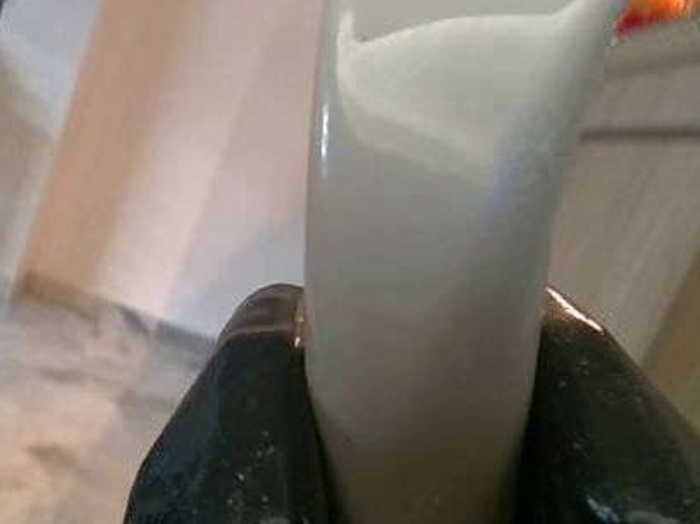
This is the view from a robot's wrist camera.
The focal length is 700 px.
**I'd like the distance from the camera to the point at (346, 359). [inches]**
2.4 in

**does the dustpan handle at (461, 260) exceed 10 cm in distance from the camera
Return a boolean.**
False

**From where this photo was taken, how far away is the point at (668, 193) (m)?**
0.873 m

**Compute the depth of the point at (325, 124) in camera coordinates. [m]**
0.062 m

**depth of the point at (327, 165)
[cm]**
6.1 cm

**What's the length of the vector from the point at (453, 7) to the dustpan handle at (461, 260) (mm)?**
22 mm

